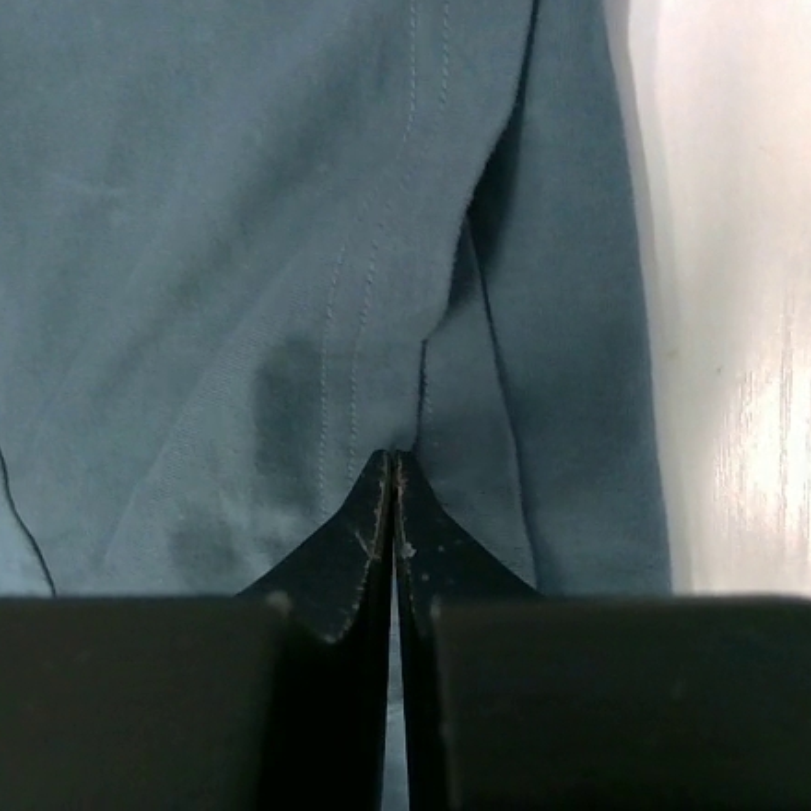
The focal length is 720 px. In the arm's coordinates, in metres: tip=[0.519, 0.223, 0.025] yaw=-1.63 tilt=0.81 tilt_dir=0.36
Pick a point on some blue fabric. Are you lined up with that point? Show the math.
Blue fabric: at (183, 203)
Going straight down, the gripper lands at: (402, 463)
Error right in the picture ≈ -0.047 m
Error up in the picture ≈ 0.055 m
Picture right, in the arm's axes = (cos(yaw), sin(yaw)) = (cos(-1.63), sin(-1.63)) = (-0.059, -0.998)
Picture up, in the arm's axes = (-sin(yaw), cos(yaw)) = (0.998, -0.059)
Move = error right × picture right + error up × picture up = -0.047 × (-0.059, -0.998) + 0.055 × (0.998, -0.059) = (0.058, 0.044) m
New position = tip + move = (0.519, 0.223) + (0.058, 0.044) = (0.577, 0.267) m
Length of the move = √(0.058² + 0.044²) = 0.073 m
Lined up (within 0.02 m)? 0.073 ≥ 0.02, so no
